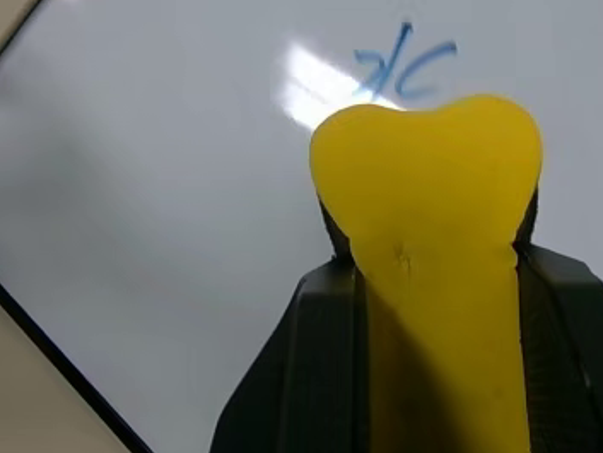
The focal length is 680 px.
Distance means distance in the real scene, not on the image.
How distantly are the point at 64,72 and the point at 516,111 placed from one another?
0.602ft

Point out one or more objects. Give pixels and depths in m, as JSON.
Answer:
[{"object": "eraser", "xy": [429, 248], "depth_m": 0.092}]

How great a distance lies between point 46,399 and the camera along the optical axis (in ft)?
0.687

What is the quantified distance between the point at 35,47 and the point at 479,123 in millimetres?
196

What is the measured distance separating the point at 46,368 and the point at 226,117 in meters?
0.095

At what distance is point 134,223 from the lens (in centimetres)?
21.5

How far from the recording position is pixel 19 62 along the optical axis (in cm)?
24.5

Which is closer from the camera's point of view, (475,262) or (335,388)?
(335,388)

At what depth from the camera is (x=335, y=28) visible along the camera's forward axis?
0.205 meters

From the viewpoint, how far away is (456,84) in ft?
0.616

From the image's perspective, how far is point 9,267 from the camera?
0.227 metres

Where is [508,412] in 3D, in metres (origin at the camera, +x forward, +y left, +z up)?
(0.088, -0.028, -0.025)

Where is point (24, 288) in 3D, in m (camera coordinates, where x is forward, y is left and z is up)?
(0.223, 0.087, -0.019)

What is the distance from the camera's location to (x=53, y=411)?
0.679 feet

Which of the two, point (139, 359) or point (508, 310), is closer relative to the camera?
point (508, 310)

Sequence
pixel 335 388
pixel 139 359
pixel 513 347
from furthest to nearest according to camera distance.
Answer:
pixel 139 359, pixel 513 347, pixel 335 388

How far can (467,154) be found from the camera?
9.5 centimetres
